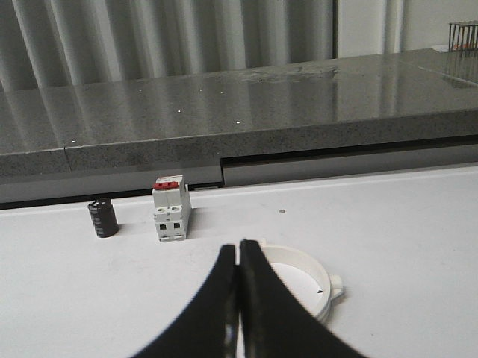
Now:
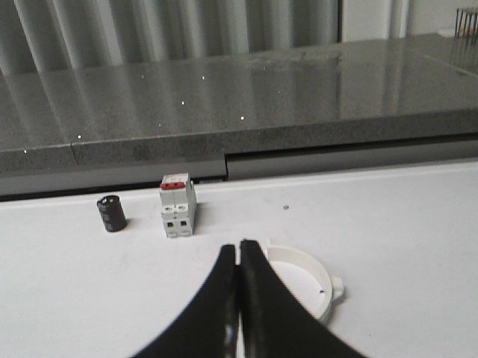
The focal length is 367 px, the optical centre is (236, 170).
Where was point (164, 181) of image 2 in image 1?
[158, 182]
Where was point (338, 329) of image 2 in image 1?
[338, 328]
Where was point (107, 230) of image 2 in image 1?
[98, 234]
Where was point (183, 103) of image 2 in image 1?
[179, 111]
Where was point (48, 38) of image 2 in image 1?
[49, 55]
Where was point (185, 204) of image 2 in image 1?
[179, 205]
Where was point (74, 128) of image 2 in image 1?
[68, 134]
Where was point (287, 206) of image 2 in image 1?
[284, 210]
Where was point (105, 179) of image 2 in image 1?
[99, 185]
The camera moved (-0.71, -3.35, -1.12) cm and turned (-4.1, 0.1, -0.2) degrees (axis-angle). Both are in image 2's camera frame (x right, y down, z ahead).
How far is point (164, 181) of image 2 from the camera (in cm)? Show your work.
Match in image 1: (158, 182)
Lens distortion: small
With the camera's turn undone = (158, 182) rotated by (4.1, -0.1, 0.2) degrees = (157, 155)
Shift in y = 155 - 181 = -26 px
Pixels from centre = 155 - 170 = -15 px
Depth = (focal length * move down - pixels from centre * move ahead) / shift = (367 * (-3.35) - (-15) * (-1.12)) / (-26) = (-1229.45 - 16.8) / (-26) = -1246.25 / (-26) = 47.9 cm
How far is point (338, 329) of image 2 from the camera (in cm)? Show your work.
Match in image 1: (338, 328)
Lens distortion: small
With the camera's turn undone = (338, 328) rotated by (4.1, -0.1, 0.2) degrees = (334, 298)
Shift in y = 298 - 329 = -31 px
Pixels from centre = 298 - 170 = 128 px
Depth = (focal length * move down - pixels from centre * move ahead) / shift = (367 * (-3.35) - 128 * (-1.12)) / (-31) = (-1229.45 - (-143.36)) / (-31) = -1086.09 / (-31) = 35.0 cm
